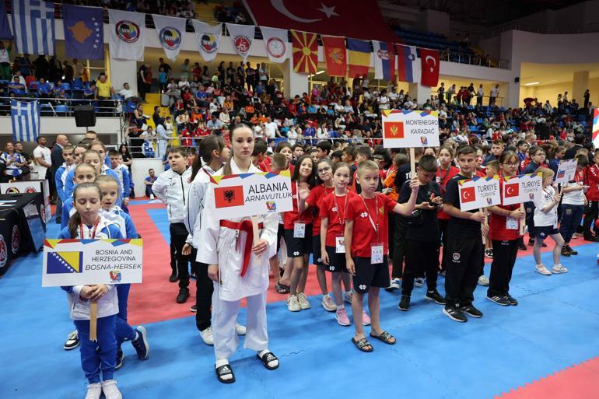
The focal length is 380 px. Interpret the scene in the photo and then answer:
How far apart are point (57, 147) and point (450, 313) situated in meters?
9.66

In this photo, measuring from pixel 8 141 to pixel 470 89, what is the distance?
79.5 ft

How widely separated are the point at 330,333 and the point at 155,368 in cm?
163

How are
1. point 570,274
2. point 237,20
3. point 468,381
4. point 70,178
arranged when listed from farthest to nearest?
point 237,20 > point 570,274 > point 70,178 > point 468,381

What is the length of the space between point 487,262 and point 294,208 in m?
3.66

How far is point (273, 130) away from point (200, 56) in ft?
23.3

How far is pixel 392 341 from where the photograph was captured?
11.7 ft

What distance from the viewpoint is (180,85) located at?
16.8 metres

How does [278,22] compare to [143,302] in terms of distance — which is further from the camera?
[278,22]

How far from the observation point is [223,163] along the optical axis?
351 centimetres

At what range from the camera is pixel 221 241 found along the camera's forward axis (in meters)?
2.87

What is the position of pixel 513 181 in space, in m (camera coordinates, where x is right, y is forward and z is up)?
(2.30, 4.12, 0.19)

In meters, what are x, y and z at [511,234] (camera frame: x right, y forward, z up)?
(2.34, 4.23, -0.39)

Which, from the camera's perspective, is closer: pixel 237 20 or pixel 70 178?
pixel 70 178

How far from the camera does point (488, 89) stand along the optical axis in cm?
2798

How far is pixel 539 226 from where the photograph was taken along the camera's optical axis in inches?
214

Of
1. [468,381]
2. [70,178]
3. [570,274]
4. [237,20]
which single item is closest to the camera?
[468,381]

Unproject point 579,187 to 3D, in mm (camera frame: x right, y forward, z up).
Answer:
(4513, 6160, 200)

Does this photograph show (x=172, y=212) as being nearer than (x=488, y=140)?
Yes

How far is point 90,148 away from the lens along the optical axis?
4.47 meters

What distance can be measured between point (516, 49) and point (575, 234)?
22.7m

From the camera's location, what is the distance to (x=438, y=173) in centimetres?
531

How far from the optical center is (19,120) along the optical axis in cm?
1134
